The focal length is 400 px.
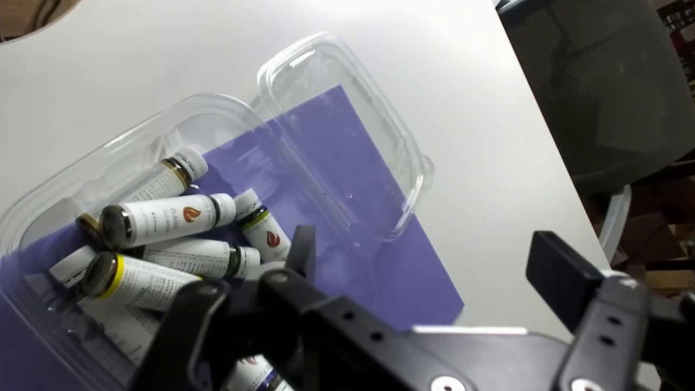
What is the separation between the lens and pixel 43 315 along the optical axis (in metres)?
0.212

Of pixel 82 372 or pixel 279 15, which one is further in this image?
pixel 279 15

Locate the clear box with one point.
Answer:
[216,111]

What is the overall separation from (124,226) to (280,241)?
0.101m

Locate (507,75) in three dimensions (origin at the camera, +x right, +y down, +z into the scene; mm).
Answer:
(221, -170, 556)

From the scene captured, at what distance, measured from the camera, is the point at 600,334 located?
3.45 inches

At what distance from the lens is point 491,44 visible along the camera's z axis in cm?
54.4

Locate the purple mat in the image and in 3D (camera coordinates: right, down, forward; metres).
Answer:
(396,282), at (0.043, 0.078, 0.366)

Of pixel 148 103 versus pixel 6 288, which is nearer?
pixel 6 288

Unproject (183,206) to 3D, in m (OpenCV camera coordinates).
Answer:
(-0.097, 0.005, 0.232)

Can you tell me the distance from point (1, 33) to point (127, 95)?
0.069 metres

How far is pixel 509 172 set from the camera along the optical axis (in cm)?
51.2

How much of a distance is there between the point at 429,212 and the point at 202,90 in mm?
244

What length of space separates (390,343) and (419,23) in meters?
0.444

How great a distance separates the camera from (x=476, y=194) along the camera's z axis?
0.464m

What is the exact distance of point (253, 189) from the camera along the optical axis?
298 mm

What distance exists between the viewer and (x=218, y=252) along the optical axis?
0.251 m

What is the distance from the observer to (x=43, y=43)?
23.6cm

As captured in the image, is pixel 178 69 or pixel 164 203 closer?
pixel 164 203
